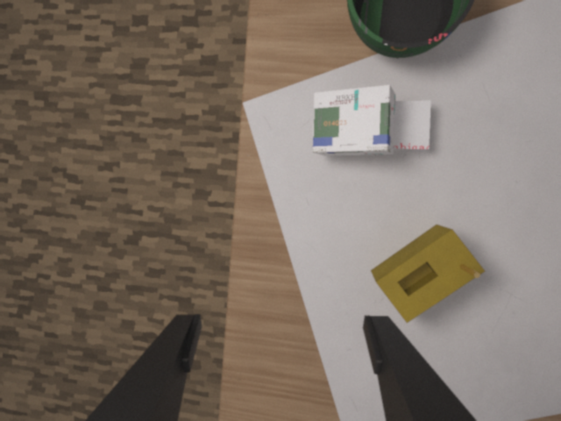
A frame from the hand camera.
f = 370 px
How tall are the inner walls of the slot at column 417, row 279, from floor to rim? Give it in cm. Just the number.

2.0

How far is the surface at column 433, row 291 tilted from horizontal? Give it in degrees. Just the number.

0

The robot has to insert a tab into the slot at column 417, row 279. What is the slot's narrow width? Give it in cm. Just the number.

1.6

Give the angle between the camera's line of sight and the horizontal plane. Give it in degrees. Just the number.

81

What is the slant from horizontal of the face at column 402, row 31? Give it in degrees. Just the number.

0

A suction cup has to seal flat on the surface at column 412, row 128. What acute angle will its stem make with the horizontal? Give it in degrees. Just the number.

90

